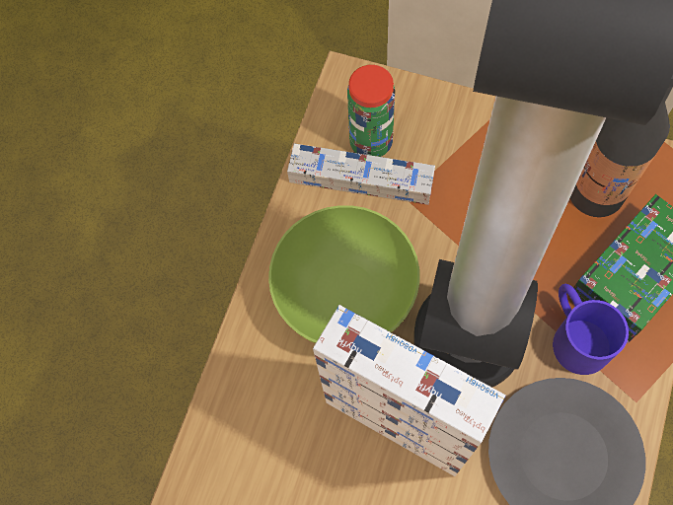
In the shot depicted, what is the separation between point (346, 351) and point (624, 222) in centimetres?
51.4

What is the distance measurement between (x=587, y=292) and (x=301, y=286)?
362 millimetres

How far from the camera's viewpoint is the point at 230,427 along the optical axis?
1066mm

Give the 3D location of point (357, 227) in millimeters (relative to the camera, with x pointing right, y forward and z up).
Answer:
(28, 1124, 33)

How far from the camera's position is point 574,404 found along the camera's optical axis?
41.40 inches

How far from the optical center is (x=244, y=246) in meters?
2.059

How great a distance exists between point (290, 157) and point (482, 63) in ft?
2.091

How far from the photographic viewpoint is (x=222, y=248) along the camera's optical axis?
205.9 centimetres

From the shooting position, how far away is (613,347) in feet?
3.477

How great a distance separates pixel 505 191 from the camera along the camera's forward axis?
0.688 meters

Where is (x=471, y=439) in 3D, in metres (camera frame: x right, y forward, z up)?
(0.125, 0.797, -0.174)

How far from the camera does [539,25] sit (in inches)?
20.41

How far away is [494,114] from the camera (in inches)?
25.38

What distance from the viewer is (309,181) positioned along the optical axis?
117.1 cm

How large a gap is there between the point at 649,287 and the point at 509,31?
2.023ft

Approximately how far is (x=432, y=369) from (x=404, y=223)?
377 millimetres

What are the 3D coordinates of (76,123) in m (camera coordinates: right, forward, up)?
(-0.668, 2.199, 0.331)

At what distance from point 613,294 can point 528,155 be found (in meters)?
0.470

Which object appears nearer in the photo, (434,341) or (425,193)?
(434,341)
